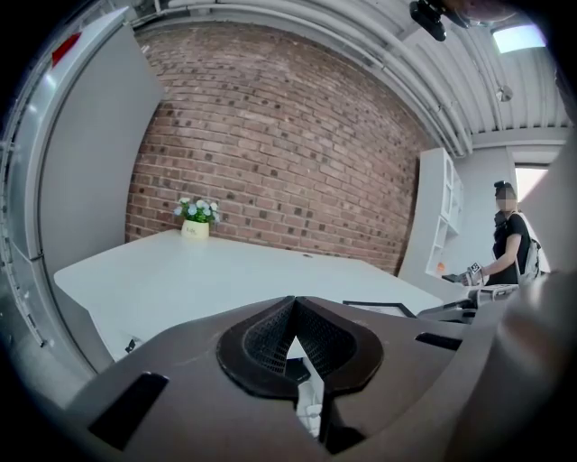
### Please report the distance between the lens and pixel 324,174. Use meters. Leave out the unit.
0.805

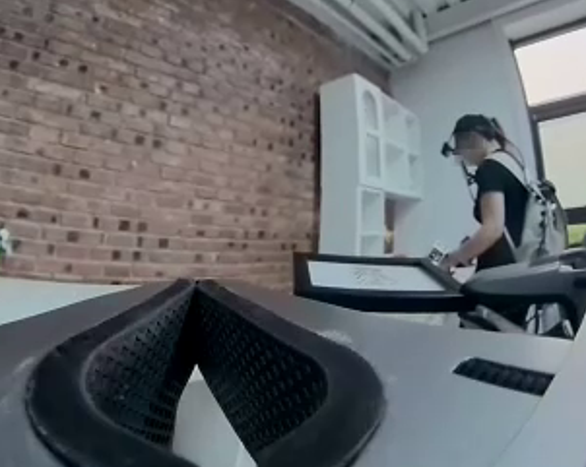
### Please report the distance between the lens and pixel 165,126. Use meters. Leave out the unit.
1.100

